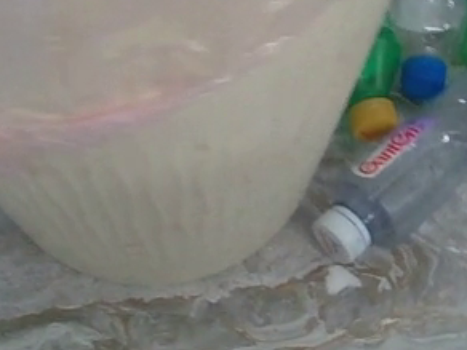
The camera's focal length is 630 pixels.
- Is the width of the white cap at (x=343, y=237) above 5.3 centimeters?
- nope
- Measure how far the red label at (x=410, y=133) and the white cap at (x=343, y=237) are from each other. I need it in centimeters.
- ~7.9 centimeters
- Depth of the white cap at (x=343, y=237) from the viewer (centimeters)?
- ~36.1 centimeters
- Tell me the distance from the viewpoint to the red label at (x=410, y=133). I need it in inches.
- ~15.2 inches
